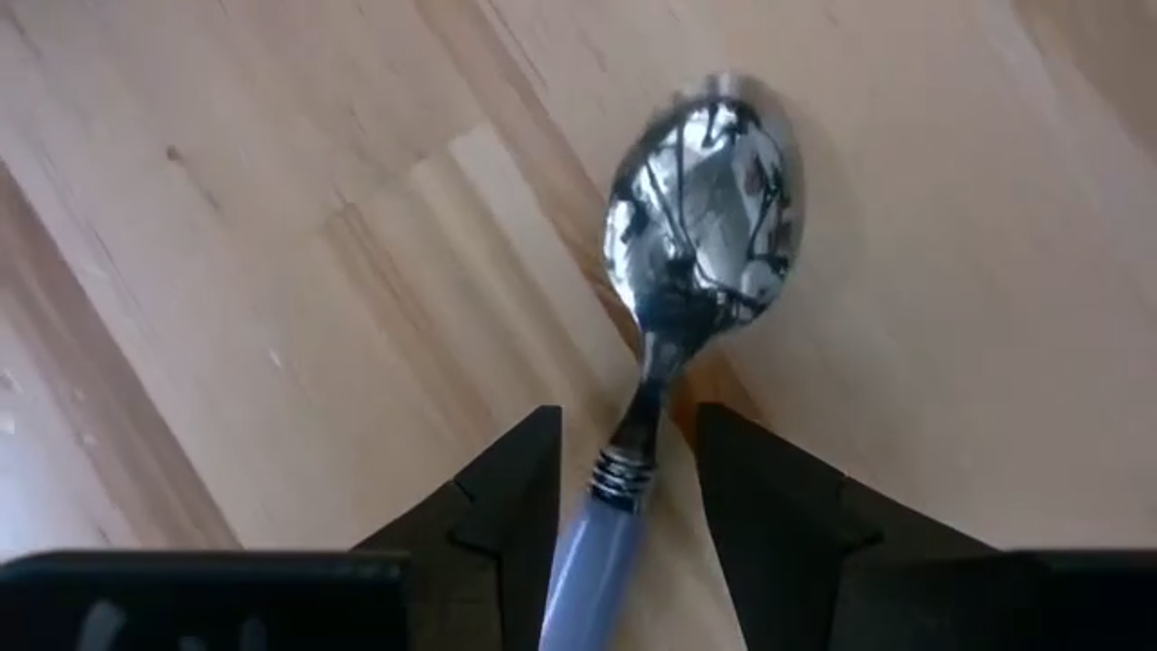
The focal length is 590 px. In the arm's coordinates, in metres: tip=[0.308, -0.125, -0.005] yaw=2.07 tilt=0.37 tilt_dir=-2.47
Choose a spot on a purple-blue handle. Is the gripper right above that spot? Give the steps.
Purple-blue handle: at (597, 548)
Going straight down, the gripper lands at: (636, 432)
Gap right in the image ≈ -0.007 m
Gap up in the image ≈ -0.020 m
Image right, in the arm's axes = (cos(yaw), sin(yaw)) = (cos(2.07), sin(2.07)) = (-0.479, 0.878)
Image up, in the arm's axes = (-sin(yaw), cos(yaw)) = (-0.878, -0.479)
Move = gap right × image right + gap up × image up = -0.007 × (-0.479, 0.878) + (-0.020) × (-0.878, -0.479) = (0.021, 0.003) m
Target = tip + move = (0.308, -0.125) + (0.021, 0.003) = (0.329, -0.122) m
Distance to move = √(0.021² + 0.003²) = 0.021 m
Lined up (within 0.02 m)? 0.021 ≥ 0.02, so no
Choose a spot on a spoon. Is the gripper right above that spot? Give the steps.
Spoon: at (705, 210)
Going straight down, the gripper lands at: (636, 432)
Gap right in the image ≈ 0.011 m
Gap up in the image ≈ 0.039 m
Image right, in the arm's axes = (cos(yaw), sin(yaw)) = (cos(2.07), sin(2.07)) = (-0.479, 0.878)
Image up, in the arm's axes = (-sin(yaw), cos(yaw)) = (-0.878, -0.479)
Move = gap right × image right + gap up × image up = 0.011 × (-0.479, 0.878) + 0.039 × (-0.878, -0.479) = (-0.040, -0.009) m
Target = tip + move = (0.308, -0.125) + (-0.040, -0.009) = (0.268, -0.134) m
Distance to move = √((-0.040)² + (-0.009)²) = 0.041 m
Lined up (within 0.02 m)? 0.041 ≥ 0.02, so no
